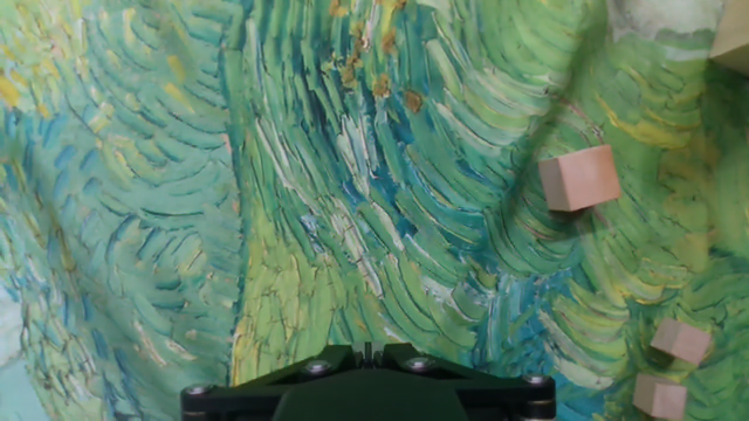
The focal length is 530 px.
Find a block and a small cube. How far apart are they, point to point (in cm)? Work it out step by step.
Block: pixel (578, 174), depth ~ 29.8 cm
Small cube: pixel (659, 401), depth ~ 31.4 cm
Gap in the image plane ~ 14.4 cm
Depth gap = 31.4 - 29.8 = 1.6 cm
Straight-line distance = sqrt(gap in the image plane**2 + depth gap**2) = sqrt(14.4**2 + 1.6**2) = 14.5 cm
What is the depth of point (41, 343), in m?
0.29
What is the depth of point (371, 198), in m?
0.32
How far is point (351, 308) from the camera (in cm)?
31.3
